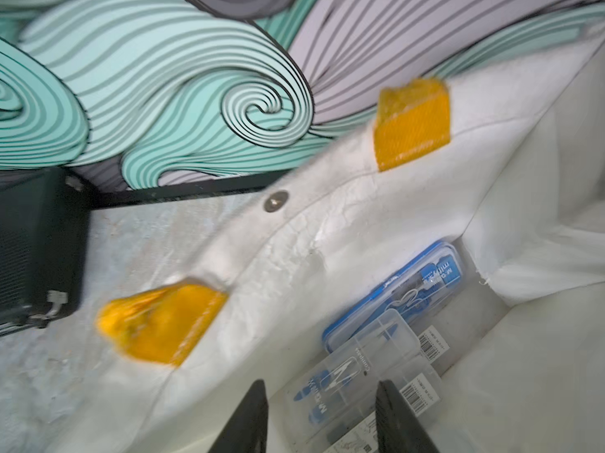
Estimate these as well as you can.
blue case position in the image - [419, 284]
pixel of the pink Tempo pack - Can't see any pink Tempo pack.
